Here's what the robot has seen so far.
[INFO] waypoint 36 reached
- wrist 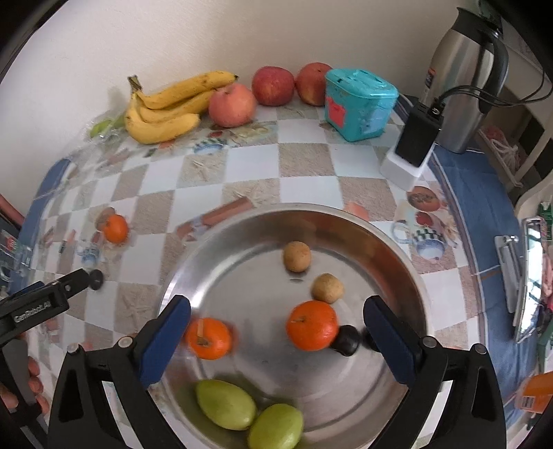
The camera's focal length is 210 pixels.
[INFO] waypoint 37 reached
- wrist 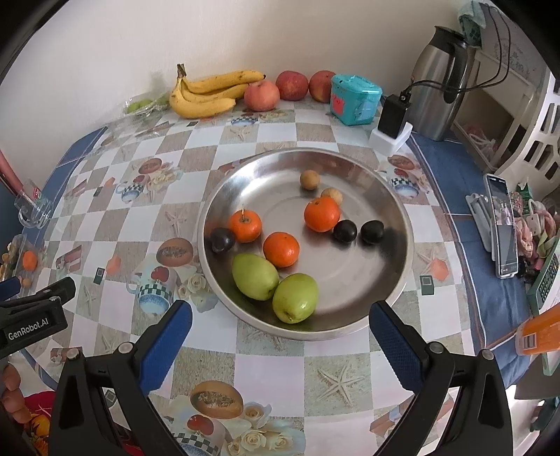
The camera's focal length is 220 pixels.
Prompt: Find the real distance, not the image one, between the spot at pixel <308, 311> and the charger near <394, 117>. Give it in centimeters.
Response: 30.9 centimeters

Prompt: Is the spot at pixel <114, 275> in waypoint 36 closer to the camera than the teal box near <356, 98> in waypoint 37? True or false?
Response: True

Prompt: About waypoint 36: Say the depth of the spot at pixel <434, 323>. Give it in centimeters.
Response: 15.3 centimeters

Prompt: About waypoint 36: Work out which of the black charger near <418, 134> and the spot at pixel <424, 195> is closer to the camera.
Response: The black charger near <418, 134>

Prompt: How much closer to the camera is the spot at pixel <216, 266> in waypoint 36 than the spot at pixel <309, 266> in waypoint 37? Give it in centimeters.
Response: 3.9 centimeters

